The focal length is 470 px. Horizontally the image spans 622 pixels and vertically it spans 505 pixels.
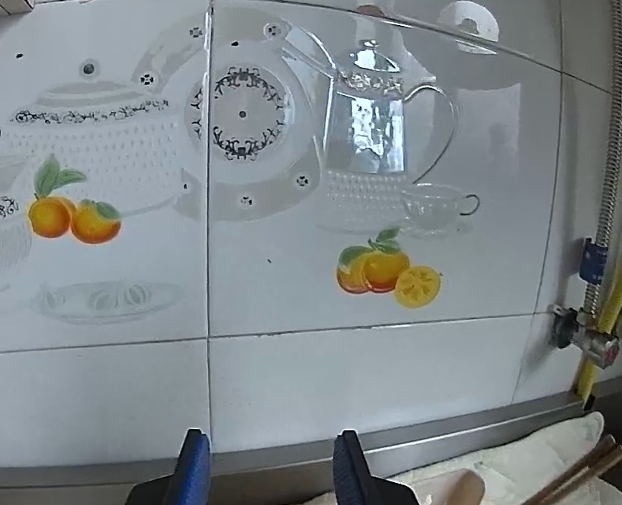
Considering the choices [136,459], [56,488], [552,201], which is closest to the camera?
[56,488]

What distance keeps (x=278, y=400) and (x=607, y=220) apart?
1.209 ft

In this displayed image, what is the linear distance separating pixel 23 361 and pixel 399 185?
1.058ft

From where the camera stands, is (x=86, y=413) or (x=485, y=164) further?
(x=485, y=164)

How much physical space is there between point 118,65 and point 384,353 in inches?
12.33

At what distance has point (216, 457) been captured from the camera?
366 mm

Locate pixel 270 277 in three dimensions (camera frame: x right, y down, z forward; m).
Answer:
(-0.030, 0.019, 0.350)

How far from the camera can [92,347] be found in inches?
12.43

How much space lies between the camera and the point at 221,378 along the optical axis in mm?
356

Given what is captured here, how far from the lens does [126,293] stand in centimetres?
31.6

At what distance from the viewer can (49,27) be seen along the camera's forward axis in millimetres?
256

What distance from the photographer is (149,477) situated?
0.327 m

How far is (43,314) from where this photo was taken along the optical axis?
0.297 metres

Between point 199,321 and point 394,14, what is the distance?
284mm

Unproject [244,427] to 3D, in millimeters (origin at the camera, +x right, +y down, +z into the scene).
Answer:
(-56, 147, 374)

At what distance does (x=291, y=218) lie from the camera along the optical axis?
0.346 meters

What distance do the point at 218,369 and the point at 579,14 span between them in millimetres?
506

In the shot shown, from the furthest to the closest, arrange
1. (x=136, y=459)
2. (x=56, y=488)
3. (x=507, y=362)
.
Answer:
(x=507, y=362) > (x=136, y=459) > (x=56, y=488)

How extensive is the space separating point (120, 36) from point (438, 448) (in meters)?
0.445

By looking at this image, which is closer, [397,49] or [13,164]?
[13,164]

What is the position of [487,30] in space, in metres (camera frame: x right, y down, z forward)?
(0.157, -0.201, 0.364)

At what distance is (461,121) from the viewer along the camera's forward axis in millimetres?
375

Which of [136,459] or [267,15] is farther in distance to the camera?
[136,459]
